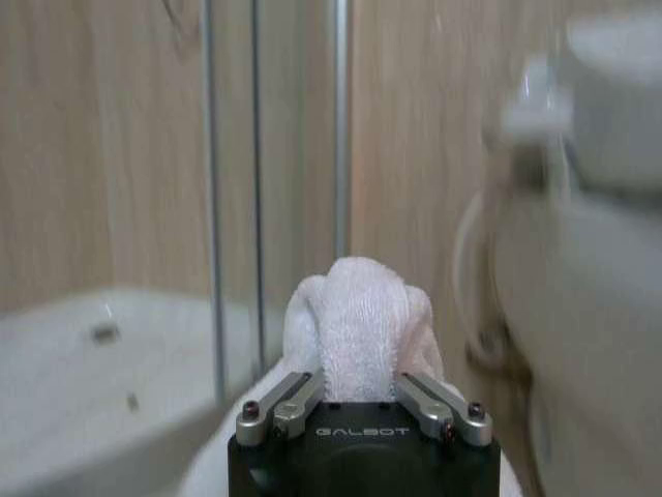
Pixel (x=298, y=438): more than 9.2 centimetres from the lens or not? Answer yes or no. yes
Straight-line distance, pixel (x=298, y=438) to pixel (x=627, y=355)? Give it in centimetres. 33.4 centimetres
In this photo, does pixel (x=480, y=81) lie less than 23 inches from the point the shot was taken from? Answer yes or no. no
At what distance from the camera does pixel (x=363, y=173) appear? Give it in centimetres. 86.5 centimetres
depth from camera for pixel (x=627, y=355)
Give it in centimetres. 30.7 centimetres
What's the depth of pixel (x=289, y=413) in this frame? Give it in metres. 0.129 metres
